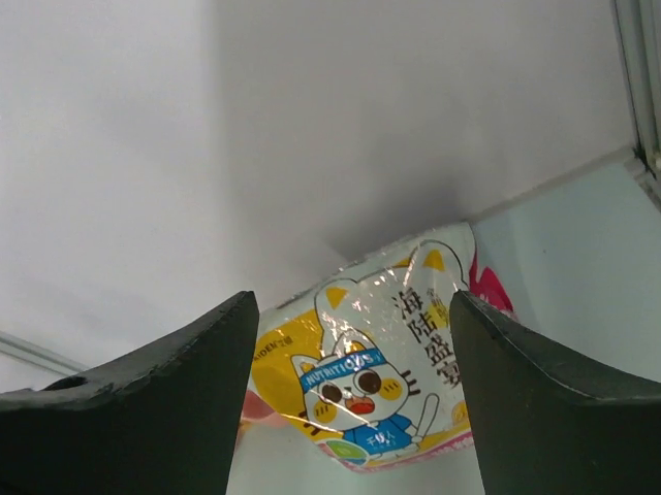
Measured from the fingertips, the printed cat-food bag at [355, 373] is 0.28 m away.
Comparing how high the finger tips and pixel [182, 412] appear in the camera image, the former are higher.
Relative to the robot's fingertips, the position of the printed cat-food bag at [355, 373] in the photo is lower.
